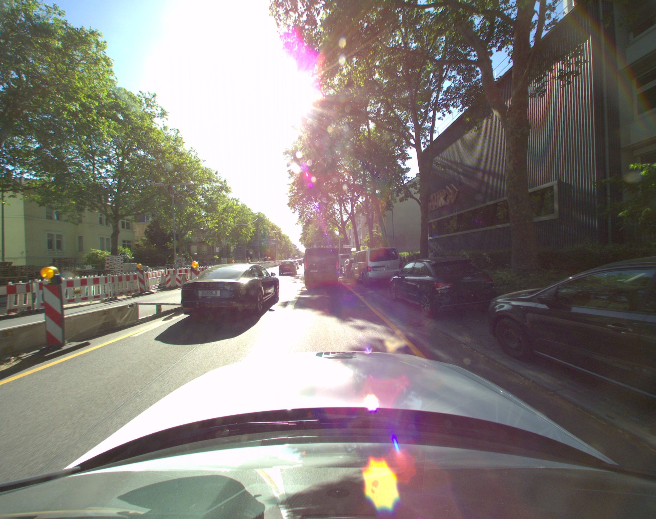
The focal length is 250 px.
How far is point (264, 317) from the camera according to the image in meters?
6.46

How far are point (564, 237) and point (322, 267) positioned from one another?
1250cm

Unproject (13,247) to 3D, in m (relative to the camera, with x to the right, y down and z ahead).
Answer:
(-33.74, -1.11, 25.96)

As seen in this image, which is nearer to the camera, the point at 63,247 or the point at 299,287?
the point at 299,287

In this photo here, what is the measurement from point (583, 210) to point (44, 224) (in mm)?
47849

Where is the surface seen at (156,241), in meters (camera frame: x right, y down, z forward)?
(-29.78, -2.80, 41.52)

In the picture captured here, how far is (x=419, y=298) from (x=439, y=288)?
0.95 meters

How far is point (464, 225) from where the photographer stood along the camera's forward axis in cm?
2039

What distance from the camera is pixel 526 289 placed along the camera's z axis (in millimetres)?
3679

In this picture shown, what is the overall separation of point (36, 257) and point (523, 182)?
43102 mm

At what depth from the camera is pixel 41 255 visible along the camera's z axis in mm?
27649

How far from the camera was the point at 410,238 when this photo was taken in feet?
152

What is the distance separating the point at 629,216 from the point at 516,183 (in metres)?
4.98

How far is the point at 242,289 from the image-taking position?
6060 mm

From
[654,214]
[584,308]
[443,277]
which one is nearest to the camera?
[584,308]

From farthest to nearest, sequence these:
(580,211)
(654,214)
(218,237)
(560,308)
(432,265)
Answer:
(218,237) > (580,211) > (654,214) > (432,265) > (560,308)

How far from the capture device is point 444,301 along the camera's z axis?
18.5ft

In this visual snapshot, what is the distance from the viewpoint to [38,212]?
27.5 meters

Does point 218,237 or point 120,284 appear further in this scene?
point 218,237

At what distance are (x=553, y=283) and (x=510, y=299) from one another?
0.72 meters

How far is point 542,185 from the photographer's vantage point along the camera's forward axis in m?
13.5

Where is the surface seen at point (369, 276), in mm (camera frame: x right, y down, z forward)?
(1796, 880, 11876)

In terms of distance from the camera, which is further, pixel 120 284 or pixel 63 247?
pixel 63 247
